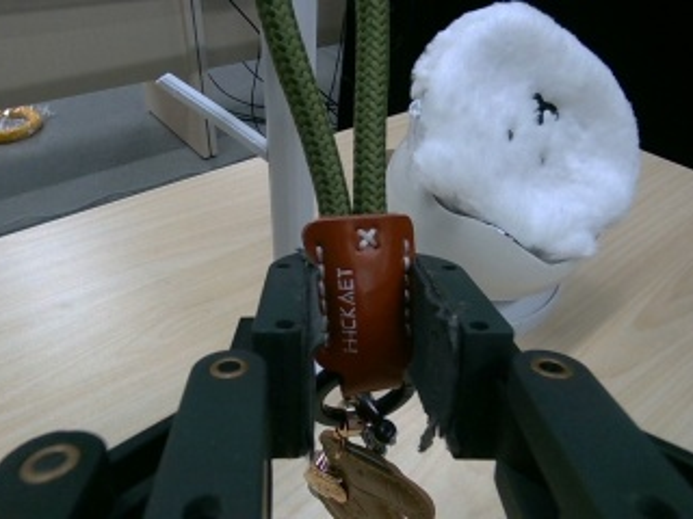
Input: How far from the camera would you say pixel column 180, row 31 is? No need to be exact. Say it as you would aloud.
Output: fifty-seven inches
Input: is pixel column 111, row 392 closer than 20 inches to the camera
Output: yes
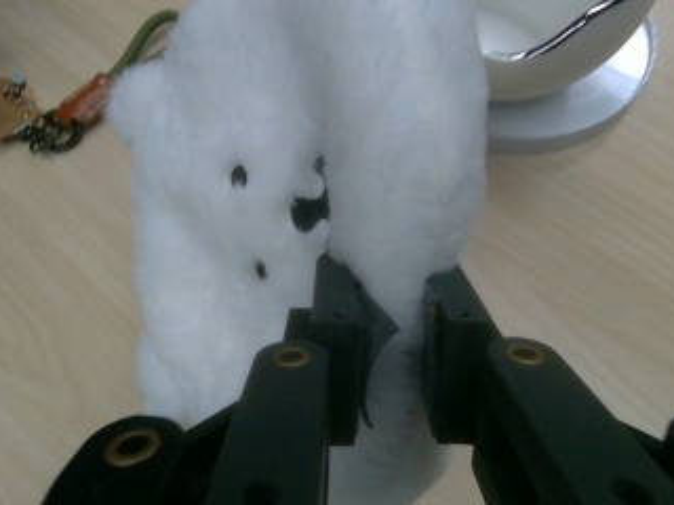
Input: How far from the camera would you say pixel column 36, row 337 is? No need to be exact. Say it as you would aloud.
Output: nine inches
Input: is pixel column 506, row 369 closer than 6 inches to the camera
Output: yes
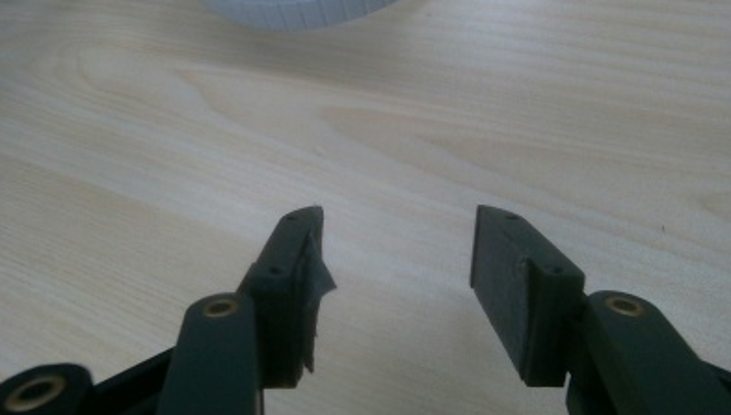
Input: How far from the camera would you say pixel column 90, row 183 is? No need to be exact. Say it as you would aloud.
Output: seven inches
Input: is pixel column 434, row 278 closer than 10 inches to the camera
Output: yes
